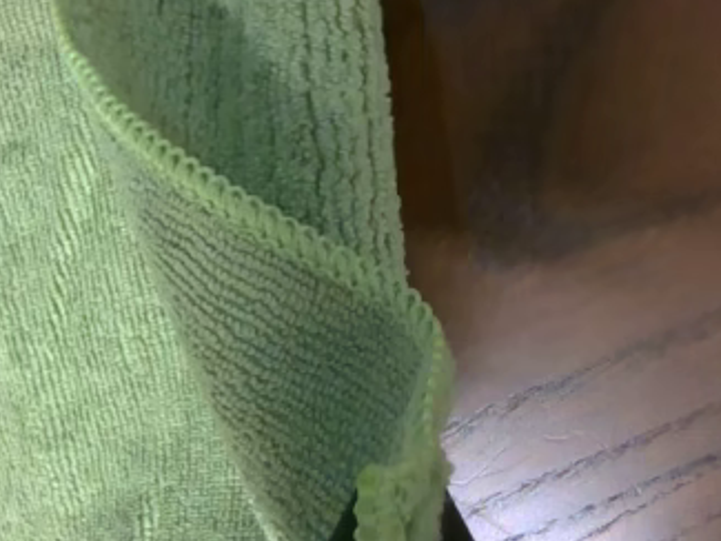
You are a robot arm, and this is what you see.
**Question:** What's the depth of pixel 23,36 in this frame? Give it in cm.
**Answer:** 16.0

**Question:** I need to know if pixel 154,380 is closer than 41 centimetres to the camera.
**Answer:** Yes.

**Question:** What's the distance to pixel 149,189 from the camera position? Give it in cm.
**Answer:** 14.6

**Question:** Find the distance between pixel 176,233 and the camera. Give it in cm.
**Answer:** 14.2

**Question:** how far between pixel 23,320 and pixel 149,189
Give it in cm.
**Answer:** 5.1

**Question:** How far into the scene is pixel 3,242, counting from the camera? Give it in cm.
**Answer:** 16.8

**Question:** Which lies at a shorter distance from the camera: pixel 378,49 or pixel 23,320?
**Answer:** pixel 378,49

